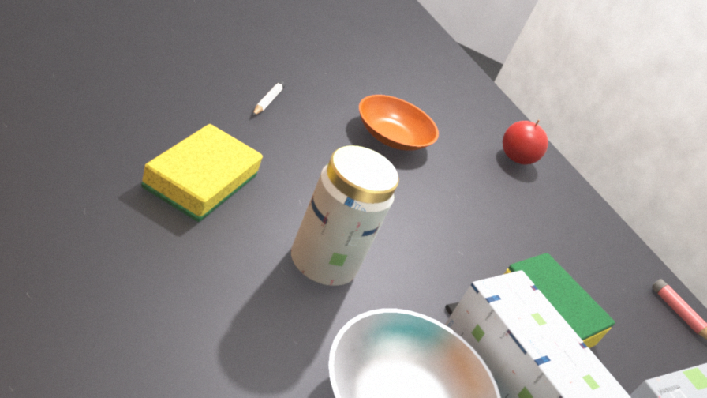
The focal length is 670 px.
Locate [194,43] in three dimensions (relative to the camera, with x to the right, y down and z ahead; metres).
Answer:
(-0.204, -0.199, 0.862)

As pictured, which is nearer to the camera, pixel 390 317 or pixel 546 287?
pixel 390 317

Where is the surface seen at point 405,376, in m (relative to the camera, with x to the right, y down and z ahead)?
(0.043, 0.148, 0.561)

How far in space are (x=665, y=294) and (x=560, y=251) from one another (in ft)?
0.42

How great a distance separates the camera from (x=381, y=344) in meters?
0.56

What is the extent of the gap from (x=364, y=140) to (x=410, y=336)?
0.32m

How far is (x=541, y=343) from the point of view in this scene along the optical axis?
545 mm

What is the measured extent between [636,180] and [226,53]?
794 millimetres

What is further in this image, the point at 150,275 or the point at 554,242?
the point at 554,242

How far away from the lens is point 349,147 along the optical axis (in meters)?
0.58

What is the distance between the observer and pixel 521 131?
88.2cm

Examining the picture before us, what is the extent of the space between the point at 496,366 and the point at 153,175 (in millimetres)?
348

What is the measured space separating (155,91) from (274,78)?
0.17 m

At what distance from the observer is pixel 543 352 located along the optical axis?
0.54m

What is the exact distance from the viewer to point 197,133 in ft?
2.21

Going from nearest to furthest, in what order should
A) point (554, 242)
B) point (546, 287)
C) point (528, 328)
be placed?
point (528, 328), point (546, 287), point (554, 242)

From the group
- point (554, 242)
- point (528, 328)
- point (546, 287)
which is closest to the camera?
point (528, 328)

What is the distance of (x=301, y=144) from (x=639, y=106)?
0.75 m

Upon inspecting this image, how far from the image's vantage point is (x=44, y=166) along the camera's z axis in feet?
2.00

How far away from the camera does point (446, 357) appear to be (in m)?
0.57

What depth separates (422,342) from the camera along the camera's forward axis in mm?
575

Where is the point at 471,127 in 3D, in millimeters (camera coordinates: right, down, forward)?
(167, -101, 948)

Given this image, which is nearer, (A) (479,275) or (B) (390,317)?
(B) (390,317)
